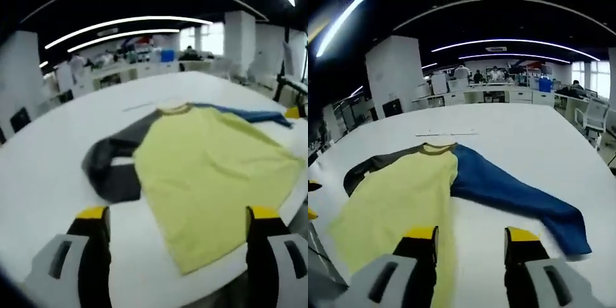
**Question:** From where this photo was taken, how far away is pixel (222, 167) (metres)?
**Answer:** 0.240 m

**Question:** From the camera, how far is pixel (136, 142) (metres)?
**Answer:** 0.329 m

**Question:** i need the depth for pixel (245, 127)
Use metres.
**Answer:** 0.308 m

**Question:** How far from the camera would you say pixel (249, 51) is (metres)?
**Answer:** 2.393 m

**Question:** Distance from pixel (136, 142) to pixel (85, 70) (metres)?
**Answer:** 2.194 m

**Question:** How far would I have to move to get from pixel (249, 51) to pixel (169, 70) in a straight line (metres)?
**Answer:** 2.914 m

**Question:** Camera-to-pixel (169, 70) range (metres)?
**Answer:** 2.131 m

